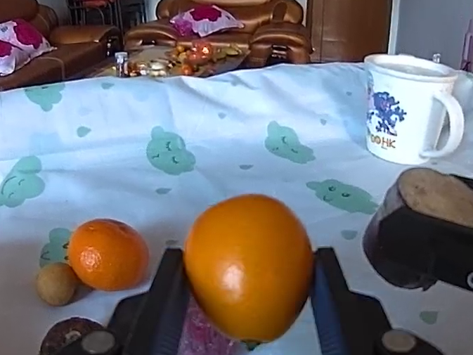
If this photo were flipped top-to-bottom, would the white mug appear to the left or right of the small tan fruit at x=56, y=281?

Right

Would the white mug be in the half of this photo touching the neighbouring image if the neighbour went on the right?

Yes

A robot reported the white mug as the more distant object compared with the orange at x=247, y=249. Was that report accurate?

Yes

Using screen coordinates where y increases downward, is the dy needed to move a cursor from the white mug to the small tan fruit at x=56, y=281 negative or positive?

Positive

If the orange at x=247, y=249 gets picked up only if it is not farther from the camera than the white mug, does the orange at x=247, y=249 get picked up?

Yes

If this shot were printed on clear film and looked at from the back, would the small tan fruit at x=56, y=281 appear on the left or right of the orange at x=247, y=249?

Right

